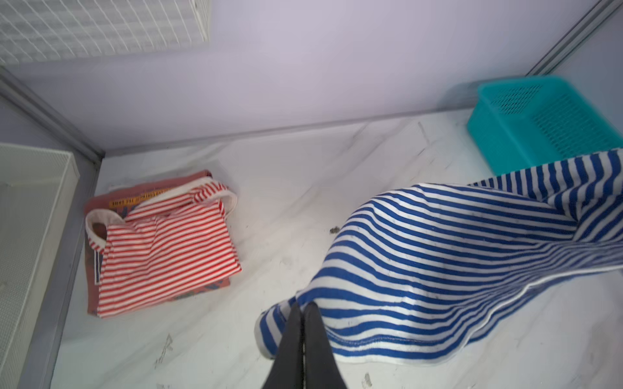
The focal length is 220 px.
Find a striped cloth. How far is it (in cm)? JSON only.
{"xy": [167, 252], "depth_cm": 37.2}
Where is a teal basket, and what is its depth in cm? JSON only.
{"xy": [533, 124], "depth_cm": 62.5}
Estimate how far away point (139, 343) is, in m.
0.38
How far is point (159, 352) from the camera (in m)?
0.38
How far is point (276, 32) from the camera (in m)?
0.41
